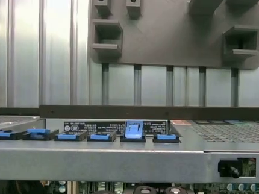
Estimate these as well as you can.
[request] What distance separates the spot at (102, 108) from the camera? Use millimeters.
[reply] 281 mm
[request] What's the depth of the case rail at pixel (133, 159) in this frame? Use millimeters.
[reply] 123 mm
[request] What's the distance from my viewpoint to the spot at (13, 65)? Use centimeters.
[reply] 30.1 cm
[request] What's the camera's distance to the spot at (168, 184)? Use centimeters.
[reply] 12.2 cm
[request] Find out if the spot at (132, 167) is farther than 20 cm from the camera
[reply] no
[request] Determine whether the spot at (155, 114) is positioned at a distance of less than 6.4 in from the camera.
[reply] no
